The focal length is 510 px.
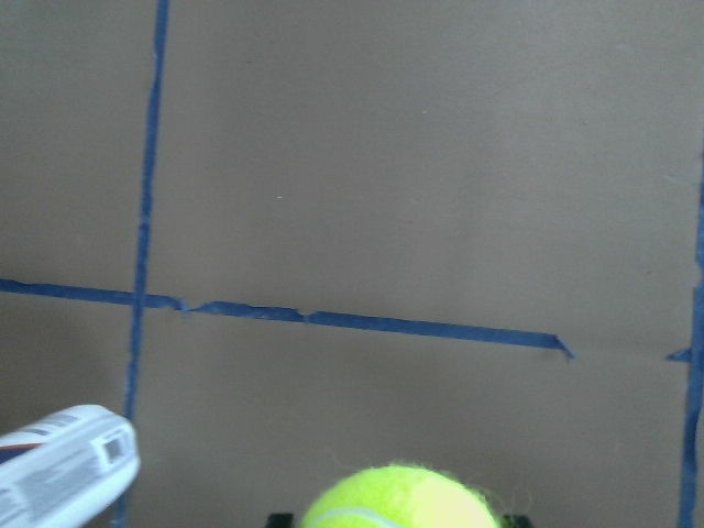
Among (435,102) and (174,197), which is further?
(174,197)

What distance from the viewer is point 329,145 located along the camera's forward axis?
37.4 cm

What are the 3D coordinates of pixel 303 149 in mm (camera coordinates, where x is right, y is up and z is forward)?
(-37, 84, 376)

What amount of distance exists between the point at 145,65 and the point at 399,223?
0.769ft

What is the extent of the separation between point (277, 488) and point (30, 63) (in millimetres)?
388

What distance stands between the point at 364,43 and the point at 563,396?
0.287m

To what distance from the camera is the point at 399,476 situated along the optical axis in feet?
0.482

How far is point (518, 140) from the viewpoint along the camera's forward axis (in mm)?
355

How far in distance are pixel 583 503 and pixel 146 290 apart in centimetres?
34.6

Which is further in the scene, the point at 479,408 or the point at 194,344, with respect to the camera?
the point at 194,344

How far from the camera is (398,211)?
1.198ft

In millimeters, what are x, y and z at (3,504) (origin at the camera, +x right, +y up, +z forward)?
(-177, -123, 255)

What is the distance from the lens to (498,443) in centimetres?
35.0

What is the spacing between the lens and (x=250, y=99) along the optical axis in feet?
1.258

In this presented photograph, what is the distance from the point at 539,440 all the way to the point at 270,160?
0.904ft

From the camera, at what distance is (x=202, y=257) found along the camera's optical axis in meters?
0.384

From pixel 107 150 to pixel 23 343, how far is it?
6.60 inches

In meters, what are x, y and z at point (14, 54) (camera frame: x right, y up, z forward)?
(-0.276, 0.170, 0.412)

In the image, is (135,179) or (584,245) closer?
(584,245)

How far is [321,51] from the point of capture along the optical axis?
1.237 ft

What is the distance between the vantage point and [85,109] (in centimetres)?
40.2
